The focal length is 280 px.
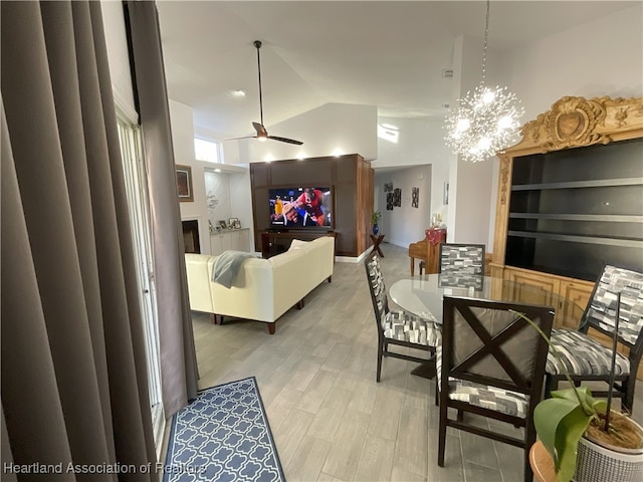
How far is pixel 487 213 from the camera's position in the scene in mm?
3457

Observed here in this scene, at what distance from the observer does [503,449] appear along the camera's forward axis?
5.24ft

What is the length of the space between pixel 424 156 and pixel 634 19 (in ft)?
15.9

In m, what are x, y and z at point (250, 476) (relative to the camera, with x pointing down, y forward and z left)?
(1.26, 1.48, 0.38)

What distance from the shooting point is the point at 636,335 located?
1.67 meters

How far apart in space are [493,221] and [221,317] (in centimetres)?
354

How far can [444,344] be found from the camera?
1.41 meters

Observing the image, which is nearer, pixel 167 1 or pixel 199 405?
pixel 199 405

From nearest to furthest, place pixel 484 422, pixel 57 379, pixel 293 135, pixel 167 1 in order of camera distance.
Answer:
pixel 57 379 → pixel 484 422 → pixel 167 1 → pixel 293 135

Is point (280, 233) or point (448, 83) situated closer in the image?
point (448, 83)

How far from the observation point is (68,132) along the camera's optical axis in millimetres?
643

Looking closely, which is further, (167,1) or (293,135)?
(293,135)

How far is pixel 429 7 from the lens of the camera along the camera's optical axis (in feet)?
8.52

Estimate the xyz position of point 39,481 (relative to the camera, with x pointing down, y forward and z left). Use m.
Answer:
(0.45, 0.52, 0.53)

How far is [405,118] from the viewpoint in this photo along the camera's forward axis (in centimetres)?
717

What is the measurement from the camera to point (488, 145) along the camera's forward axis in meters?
2.32

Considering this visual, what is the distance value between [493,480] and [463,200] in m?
2.70

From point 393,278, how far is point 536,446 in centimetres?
424

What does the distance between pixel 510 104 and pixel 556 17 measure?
916mm

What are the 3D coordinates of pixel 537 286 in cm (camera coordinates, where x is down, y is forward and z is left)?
(45, 272, -211)

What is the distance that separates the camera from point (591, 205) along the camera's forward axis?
2650mm

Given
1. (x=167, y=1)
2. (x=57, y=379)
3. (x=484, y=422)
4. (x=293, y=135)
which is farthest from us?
(x=293, y=135)

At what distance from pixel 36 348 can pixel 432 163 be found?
7698 mm
